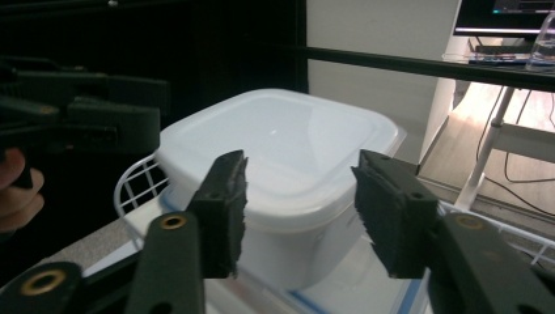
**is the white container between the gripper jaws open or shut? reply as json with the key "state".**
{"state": "shut"}

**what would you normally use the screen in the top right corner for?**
it's normally used for showing what's on a computer.

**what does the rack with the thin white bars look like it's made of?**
white coated metal wire

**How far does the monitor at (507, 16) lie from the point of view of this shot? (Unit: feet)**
3.8 feet

